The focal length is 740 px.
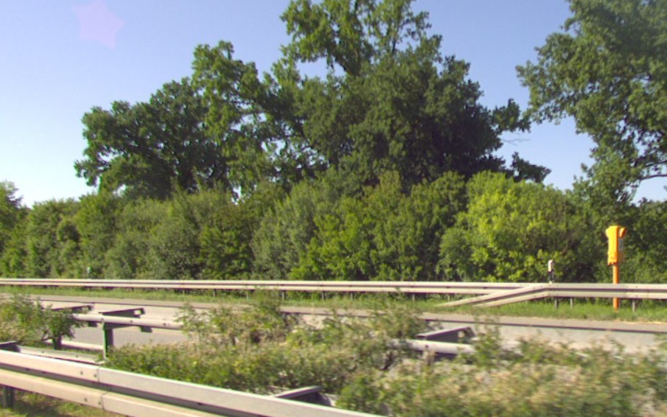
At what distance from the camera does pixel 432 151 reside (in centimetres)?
4405

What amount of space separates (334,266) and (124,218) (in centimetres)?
1872

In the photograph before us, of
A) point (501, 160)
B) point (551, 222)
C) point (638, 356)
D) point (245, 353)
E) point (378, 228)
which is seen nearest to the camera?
point (638, 356)

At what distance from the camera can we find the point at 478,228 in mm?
23021

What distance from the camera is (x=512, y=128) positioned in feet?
189

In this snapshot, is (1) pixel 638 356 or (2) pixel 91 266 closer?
(1) pixel 638 356

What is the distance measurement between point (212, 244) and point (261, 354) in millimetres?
23091

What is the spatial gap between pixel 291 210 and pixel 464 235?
8.35 metres

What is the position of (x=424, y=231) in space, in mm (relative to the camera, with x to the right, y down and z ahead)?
(3096, 763, 24615)

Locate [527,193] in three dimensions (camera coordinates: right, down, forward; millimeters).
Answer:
(6429, -492, 23867)

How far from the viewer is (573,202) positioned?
76.9ft

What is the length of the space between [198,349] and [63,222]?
121 feet

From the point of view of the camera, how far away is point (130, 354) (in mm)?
10293

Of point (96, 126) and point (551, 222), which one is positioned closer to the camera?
point (551, 222)

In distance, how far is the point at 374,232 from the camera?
26.0m

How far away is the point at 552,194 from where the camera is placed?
75.4ft

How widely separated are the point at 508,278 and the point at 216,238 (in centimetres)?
1437

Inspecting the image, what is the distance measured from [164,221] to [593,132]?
22544 mm

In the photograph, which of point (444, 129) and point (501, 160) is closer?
point (444, 129)

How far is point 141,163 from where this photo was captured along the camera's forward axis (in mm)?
68899

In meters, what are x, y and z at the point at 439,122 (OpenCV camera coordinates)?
(5.83, -4.52, 40.00)

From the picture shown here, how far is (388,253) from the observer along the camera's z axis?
24.9 meters

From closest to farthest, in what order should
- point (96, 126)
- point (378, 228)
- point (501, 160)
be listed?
point (378, 228), point (501, 160), point (96, 126)
